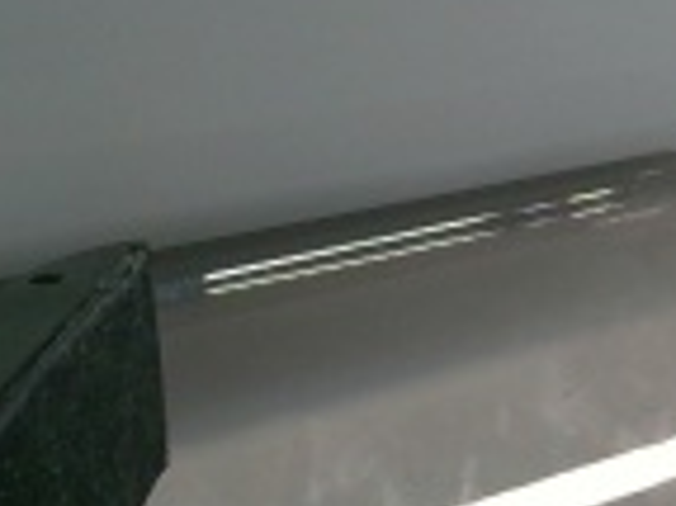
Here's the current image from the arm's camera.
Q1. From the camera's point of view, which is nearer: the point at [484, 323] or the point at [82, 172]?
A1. the point at [82, 172]

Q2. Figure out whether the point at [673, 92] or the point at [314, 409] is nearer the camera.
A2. the point at [314, 409]

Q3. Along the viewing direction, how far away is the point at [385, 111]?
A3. 143 mm

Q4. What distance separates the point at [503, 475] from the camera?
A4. 137 mm

